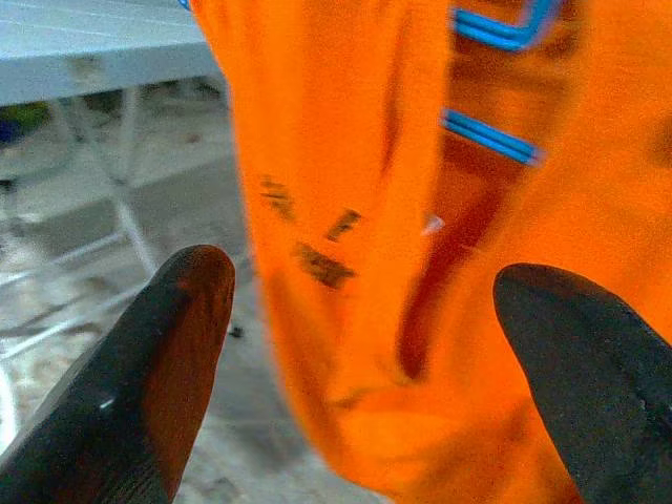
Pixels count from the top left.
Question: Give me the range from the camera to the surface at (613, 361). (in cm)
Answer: around 6.3 cm

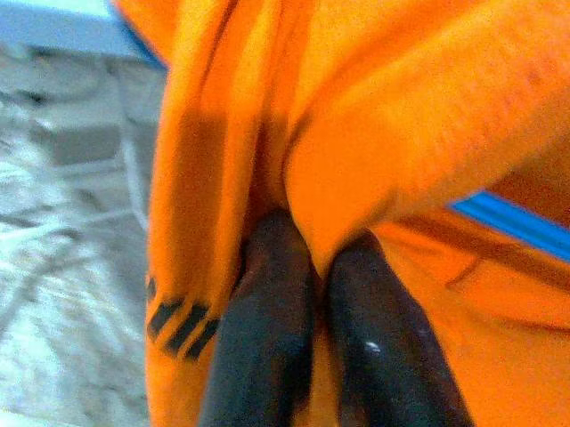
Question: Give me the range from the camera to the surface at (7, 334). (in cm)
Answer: around 76.3 cm

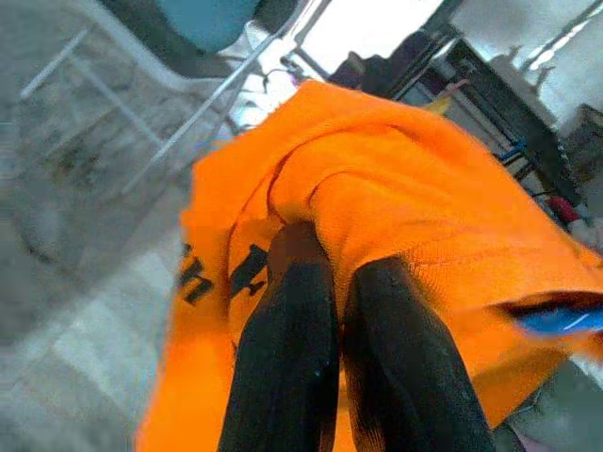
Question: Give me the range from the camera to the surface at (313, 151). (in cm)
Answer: around 10.3 cm

